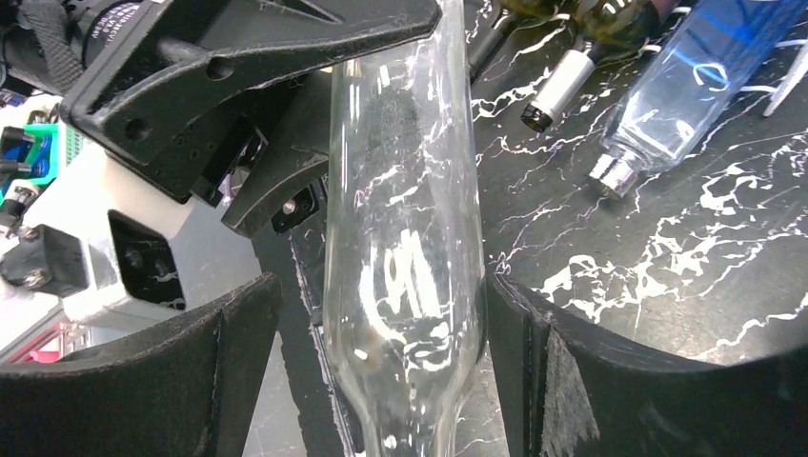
Robot, how far are your fingertips from the blue bottle at pixel <725, 38>?
a. 31 centimeters
b. 52 centimeters
c. 11 centimeters
d. 18 centimeters
Answer:
a.
Approach-axis distance from fingertips to the wine bottle at pixel <616, 24>, please.
a. 38 centimeters
b. 26 centimeters
Answer:
b.
Camera view: the wine bottle at pixel <616, 24> left or right of the gripper?
a. left
b. right
Answer:
b.
